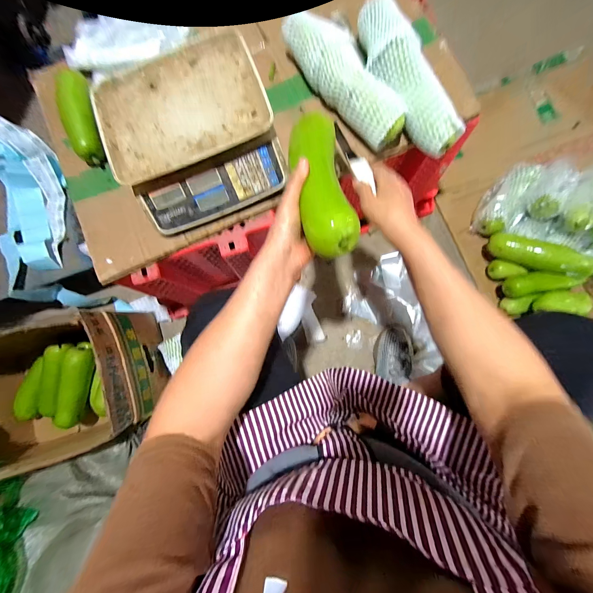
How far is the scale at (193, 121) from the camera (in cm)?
48.0
